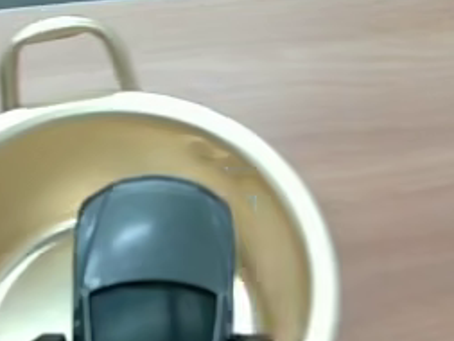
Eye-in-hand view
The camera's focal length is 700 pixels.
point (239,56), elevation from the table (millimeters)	0
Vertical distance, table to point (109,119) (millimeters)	75
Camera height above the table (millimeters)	306
